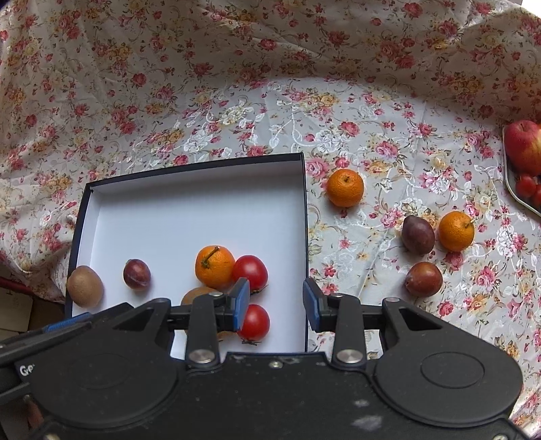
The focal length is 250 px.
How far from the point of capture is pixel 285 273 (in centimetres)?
25.4

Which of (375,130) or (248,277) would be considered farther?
(375,130)

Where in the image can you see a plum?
[136, 273]

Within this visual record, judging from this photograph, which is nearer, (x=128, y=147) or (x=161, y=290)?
(x=161, y=290)

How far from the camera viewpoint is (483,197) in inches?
9.55

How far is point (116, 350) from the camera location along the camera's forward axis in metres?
0.051

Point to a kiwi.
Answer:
(84, 286)

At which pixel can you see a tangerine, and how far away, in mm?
[214, 266], 238 mm

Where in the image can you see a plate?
[507,176]

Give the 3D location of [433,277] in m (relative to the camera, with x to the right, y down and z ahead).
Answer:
(0.146, 0.052, 0.202)

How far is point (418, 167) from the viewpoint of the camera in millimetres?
272

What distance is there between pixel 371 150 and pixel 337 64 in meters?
0.167

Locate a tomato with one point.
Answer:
[250,272]

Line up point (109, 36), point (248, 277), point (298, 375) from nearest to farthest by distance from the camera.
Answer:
point (298, 375), point (248, 277), point (109, 36)

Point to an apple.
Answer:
(523, 145)

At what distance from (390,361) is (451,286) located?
0.233 m

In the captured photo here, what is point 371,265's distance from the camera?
24.3 cm

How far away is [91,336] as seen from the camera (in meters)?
0.053

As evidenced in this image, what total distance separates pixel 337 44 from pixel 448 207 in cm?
27.8

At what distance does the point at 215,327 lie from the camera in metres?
0.071

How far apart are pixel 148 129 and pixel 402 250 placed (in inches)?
17.03

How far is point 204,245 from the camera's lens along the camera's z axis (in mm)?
279

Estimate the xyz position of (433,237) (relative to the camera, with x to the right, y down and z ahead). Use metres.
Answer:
(0.156, 0.015, 0.219)
